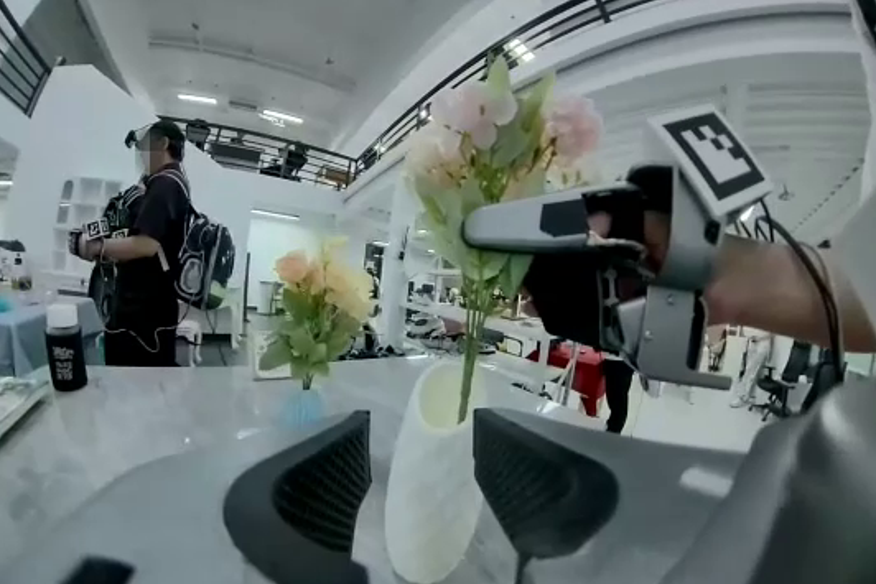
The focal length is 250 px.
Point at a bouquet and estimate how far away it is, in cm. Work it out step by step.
Location: (325, 292)
Edges: (284, 308), (362, 321)
Size in the image = sqrt((362 - 284)**2 + (321 - 308)**2) = 79 px
Physical size ~ 9.9 cm
Depth = focal length * physical size / size in the image = 250 * 9.9 / 79 = 31.3 cm
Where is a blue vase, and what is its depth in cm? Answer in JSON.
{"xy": [302, 408], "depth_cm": 25.6}
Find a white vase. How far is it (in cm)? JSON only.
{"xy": [433, 499], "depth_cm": 13.7}
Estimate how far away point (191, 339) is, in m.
1.876
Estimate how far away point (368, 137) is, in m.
6.152
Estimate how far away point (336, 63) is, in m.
4.519
